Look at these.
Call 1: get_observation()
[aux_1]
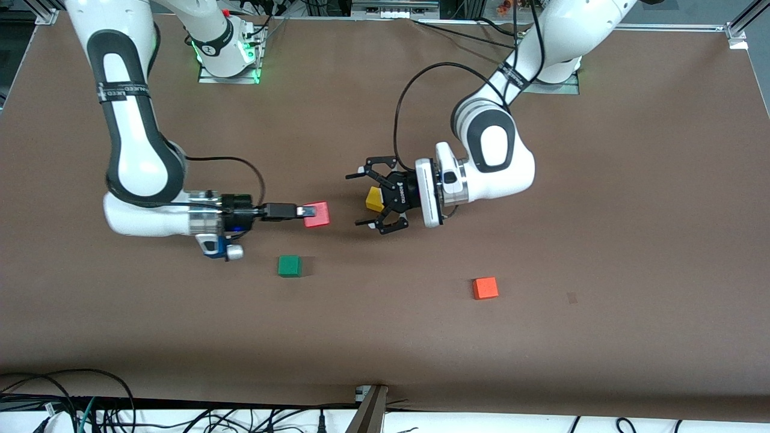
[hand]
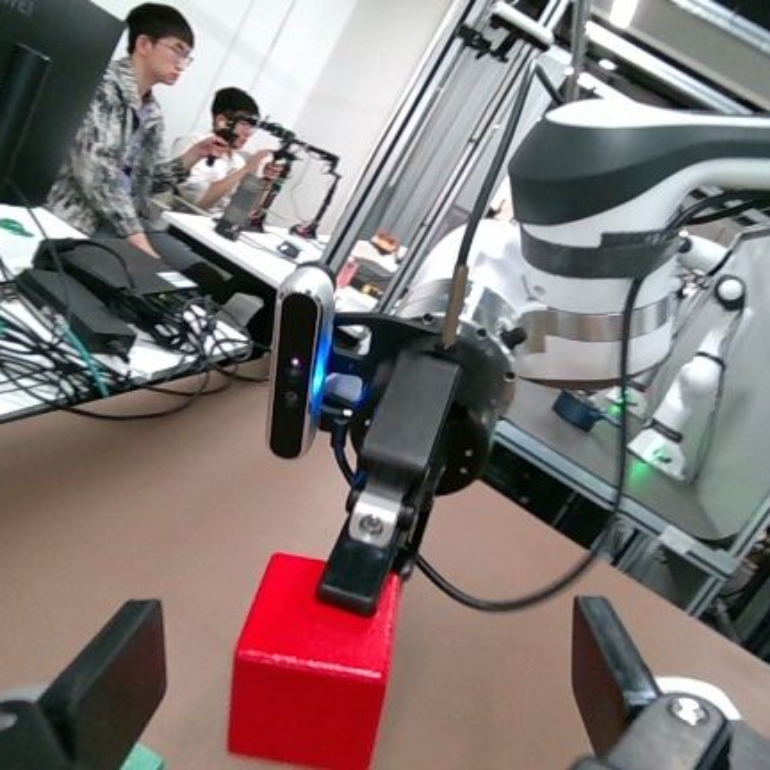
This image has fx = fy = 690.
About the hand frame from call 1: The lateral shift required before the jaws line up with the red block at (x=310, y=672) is 32 millimetres left.
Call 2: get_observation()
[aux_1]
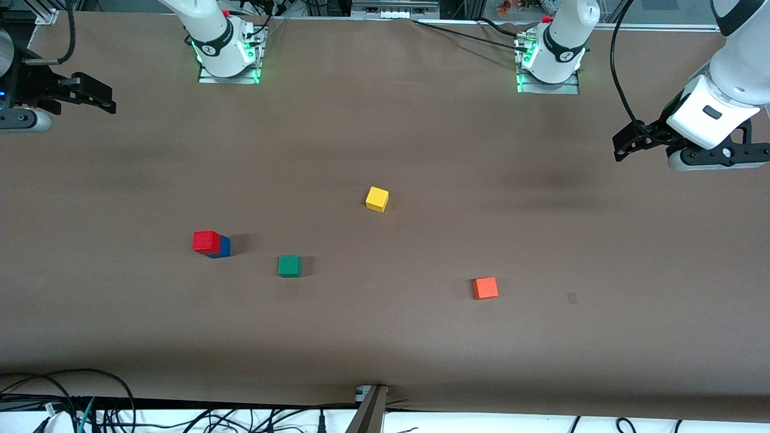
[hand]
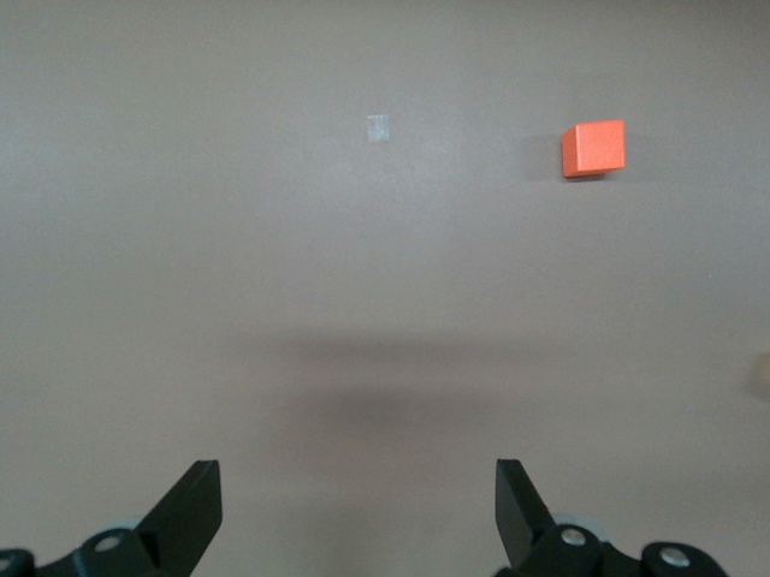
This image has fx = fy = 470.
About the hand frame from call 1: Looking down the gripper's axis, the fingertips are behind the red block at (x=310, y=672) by 110 millimetres.
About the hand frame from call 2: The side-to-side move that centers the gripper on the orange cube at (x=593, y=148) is 225 millimetres right.
